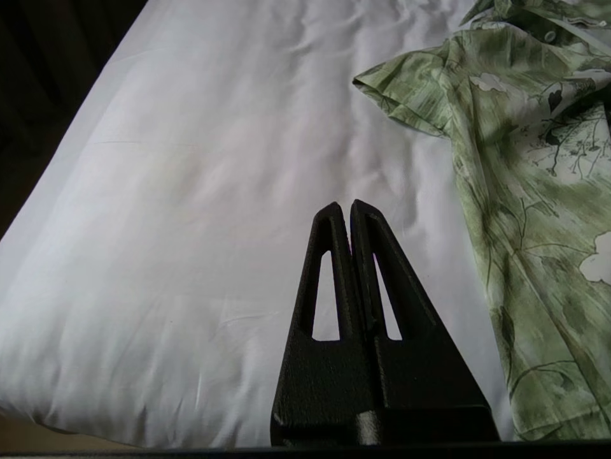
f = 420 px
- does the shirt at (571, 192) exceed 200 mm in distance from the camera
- Yes
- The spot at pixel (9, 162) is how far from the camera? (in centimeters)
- Close to 106.1 cm.
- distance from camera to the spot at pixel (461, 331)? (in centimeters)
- Its depth is about 29.3 cm.
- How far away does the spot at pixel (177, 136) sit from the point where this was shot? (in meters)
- 0.368 m or so.
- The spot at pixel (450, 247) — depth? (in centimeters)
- 32.7 cm or so.
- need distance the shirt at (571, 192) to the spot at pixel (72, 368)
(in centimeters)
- 41.1 cm or so.
